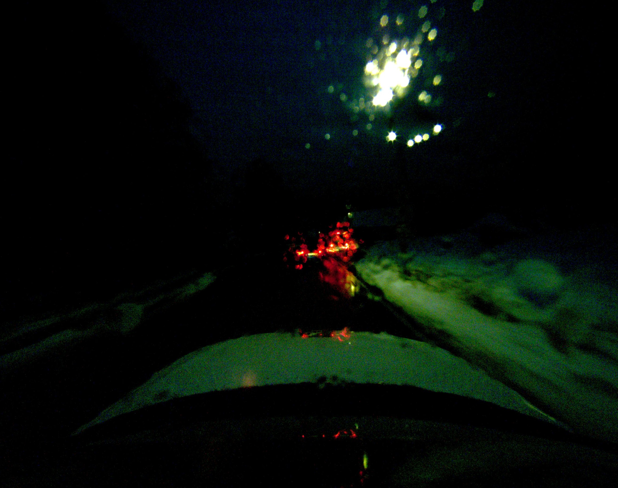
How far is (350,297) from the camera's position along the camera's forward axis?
6.54 metres

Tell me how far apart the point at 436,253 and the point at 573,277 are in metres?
7.47

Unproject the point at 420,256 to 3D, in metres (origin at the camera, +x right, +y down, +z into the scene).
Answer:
(6.14, 0.77, 13.27)

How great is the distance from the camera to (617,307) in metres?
3.95

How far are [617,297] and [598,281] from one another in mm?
1301

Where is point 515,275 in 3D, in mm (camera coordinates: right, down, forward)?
(5763, 919, 6589)

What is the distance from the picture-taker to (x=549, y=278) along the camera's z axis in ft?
19.5

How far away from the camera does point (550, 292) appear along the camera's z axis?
4.93 metres

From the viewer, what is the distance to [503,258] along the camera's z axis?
31.7 ft

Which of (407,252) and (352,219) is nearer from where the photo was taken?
(407,252)

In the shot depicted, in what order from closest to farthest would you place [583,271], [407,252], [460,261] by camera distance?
[583,271] < [460,261] < [407,252]

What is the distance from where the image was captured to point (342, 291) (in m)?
7.28

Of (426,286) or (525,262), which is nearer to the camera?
(426,286)

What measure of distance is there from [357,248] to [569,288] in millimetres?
33655

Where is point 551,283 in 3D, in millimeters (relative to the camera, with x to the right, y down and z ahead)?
(5705, 961, 5548)

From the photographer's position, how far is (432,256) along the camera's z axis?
12.7 m

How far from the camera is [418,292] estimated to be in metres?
5.81

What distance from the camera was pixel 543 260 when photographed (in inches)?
331

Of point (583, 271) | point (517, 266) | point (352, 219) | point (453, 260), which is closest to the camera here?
point (583, 271)

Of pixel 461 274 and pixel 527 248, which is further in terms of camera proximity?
pixel 527 248

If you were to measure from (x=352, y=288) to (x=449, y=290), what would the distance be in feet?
9.70

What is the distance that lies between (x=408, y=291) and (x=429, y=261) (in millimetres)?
5853

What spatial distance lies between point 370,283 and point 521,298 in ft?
13.3
